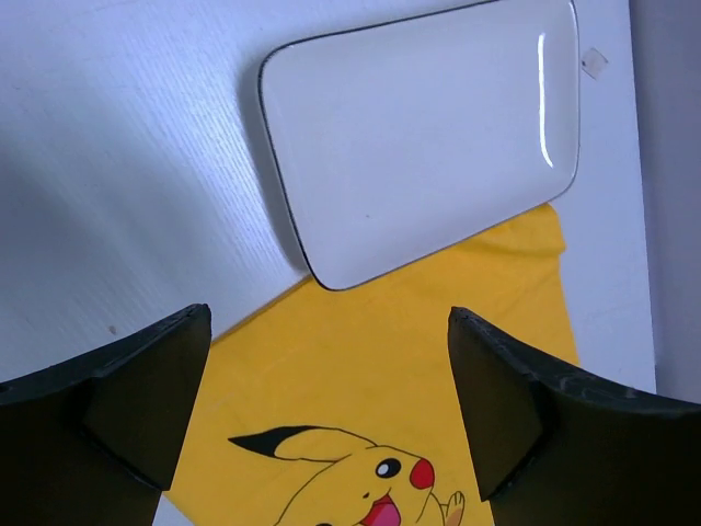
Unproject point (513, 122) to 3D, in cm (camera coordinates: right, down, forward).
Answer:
(13.9, -11.8, 34.7)

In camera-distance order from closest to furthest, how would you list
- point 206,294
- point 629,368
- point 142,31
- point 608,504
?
point 608,504 < point 142,31 < point 206,294 < point 629,368

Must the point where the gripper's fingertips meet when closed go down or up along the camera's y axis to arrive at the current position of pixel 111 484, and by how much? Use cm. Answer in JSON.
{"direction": "down", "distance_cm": 2.8}

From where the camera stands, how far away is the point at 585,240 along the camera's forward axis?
0.44m

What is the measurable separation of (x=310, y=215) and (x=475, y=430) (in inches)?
7.90

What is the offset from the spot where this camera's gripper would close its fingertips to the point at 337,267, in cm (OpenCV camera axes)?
(0.2, -1.6, 14.7)

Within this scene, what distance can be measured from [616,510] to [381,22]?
11.60 inches

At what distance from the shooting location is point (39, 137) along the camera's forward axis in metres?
0.22

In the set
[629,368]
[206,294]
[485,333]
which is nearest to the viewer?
[485,333]

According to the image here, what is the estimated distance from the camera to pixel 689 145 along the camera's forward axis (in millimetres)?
405

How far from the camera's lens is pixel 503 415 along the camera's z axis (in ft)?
0.32

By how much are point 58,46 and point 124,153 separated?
0.06 m

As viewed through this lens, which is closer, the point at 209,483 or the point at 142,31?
the point at 142,31

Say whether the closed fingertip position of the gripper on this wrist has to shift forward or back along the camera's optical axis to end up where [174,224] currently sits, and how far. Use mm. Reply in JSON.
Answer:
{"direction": "forward", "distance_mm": 111}

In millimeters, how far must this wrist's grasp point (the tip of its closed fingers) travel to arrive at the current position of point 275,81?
157

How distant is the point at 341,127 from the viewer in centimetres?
28.9

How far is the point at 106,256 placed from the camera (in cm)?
24.9

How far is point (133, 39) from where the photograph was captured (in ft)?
0.74

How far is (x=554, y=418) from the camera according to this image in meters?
0.07

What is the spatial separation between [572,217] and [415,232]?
194 millimetres

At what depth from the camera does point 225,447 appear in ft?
1.04

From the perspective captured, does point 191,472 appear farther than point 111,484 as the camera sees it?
Yes

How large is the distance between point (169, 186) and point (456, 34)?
21.9cm

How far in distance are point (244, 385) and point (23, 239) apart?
164 millimetres

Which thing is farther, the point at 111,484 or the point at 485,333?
the point at 485,333

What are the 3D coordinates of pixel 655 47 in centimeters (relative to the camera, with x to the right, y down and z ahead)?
(28.2, -19.8, 38.4)

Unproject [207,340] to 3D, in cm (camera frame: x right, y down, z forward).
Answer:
(-4.7, 2.5, 14.9)
